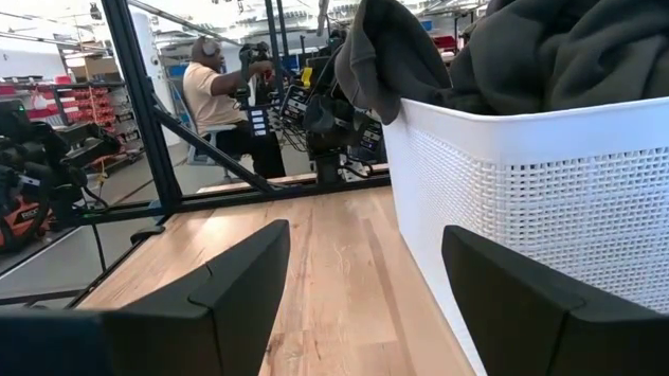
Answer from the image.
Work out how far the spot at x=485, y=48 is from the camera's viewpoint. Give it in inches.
10.3
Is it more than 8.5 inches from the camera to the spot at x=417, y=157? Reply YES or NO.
YES.
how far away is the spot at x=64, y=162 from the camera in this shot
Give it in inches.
29.7
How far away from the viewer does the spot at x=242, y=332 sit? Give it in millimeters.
74
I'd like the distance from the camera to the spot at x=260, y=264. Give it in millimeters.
84
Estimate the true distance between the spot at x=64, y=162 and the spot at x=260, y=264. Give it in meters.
0.890
